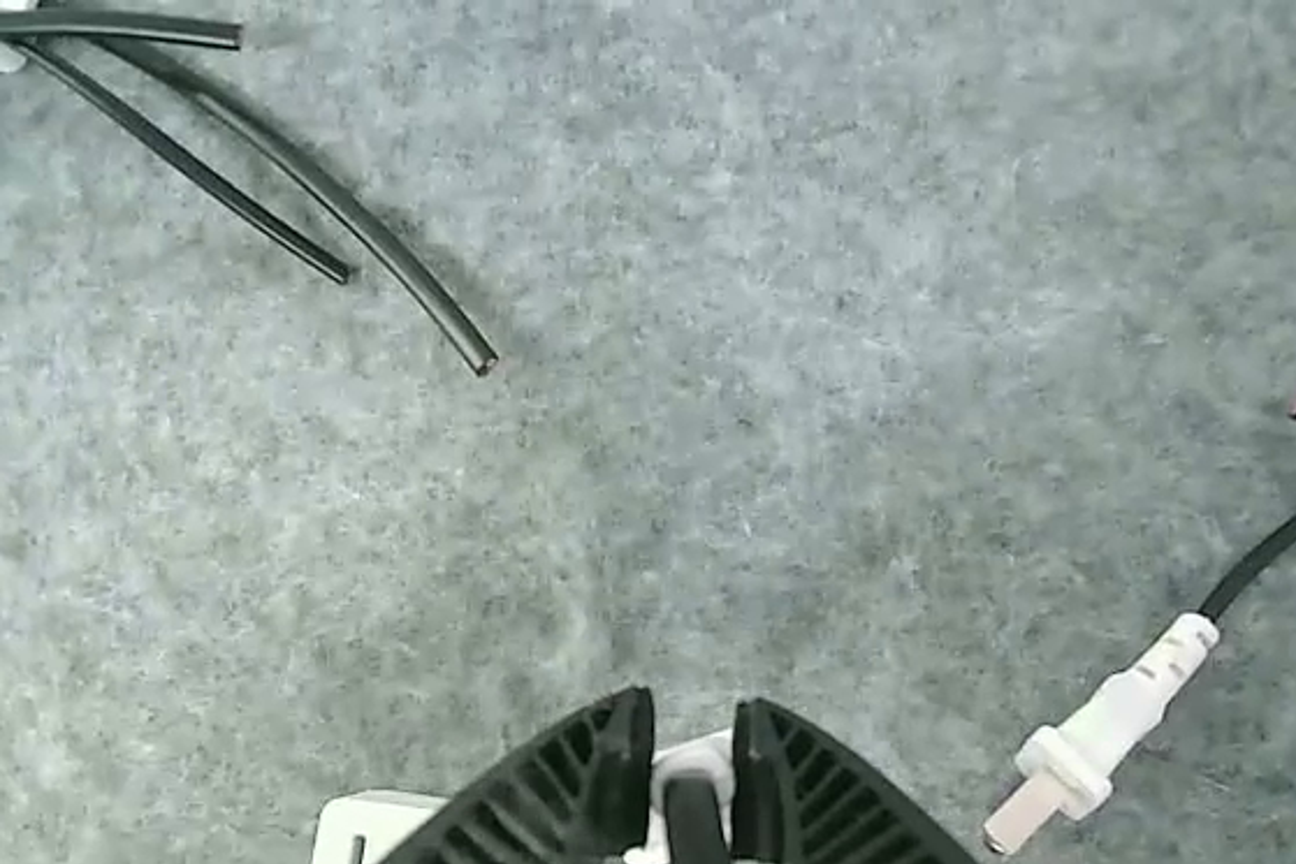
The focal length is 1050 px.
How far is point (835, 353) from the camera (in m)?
0.199
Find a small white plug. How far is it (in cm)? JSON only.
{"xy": [1069, 758], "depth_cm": 16.7}
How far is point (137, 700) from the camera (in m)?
0.209
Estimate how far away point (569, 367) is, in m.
0.206
